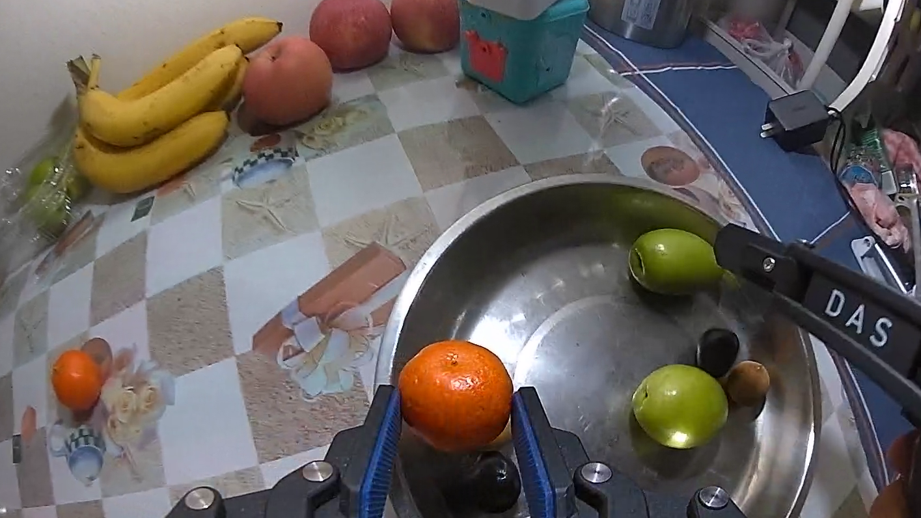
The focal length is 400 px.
- If a robot asked for the leftmost of the wall rest yellow bananas and the glossy orange tangerine located at <456, 396> picked the wall rest yellow bananas, did it make a mistake?
- No
- Would shifting the glossy orange tangerine located at <456, 396> to the left, in the camera's view, reduce its clearance from the wall rest yellow bananas?
- Yes
